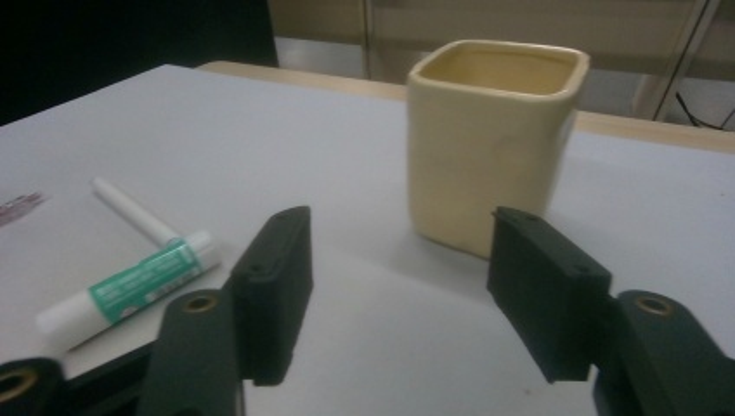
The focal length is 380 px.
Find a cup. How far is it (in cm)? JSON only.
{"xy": [493, 91], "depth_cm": 17.5}
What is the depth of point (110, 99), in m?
0.515
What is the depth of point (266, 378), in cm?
7.4
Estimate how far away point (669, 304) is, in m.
0.065
